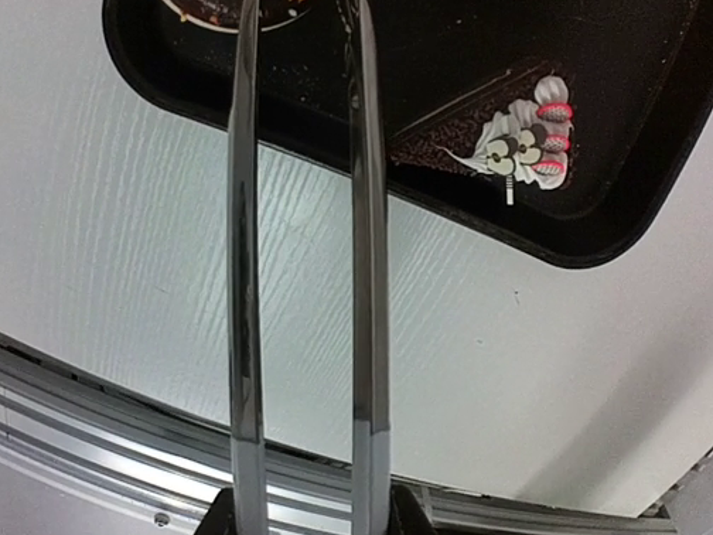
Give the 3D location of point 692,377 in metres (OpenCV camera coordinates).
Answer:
(0.233, 0.075, 0.276)

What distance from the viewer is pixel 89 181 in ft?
0.637

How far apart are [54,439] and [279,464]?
0.488 feet

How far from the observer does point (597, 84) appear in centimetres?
18.6

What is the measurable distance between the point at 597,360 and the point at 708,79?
165 mm

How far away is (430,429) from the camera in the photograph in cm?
27.7

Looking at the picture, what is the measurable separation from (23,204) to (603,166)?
0.907 ft

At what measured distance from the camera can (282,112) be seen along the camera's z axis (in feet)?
0.596

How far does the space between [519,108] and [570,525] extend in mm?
348

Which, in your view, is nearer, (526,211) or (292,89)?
(292,89)

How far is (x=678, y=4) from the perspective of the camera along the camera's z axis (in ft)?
0.549

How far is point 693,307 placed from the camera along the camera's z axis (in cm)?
24.7

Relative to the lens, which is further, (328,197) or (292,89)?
(328,197)

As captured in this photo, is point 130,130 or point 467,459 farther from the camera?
point 467,459

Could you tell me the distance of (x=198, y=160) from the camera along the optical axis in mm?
194

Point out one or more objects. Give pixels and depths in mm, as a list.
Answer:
- black tray (638, 92): 187 mm
- metal rail (88, 419): 253 mm

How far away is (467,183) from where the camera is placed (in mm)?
190

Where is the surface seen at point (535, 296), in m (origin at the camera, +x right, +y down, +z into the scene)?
(0.091, 0.015, 0.235)
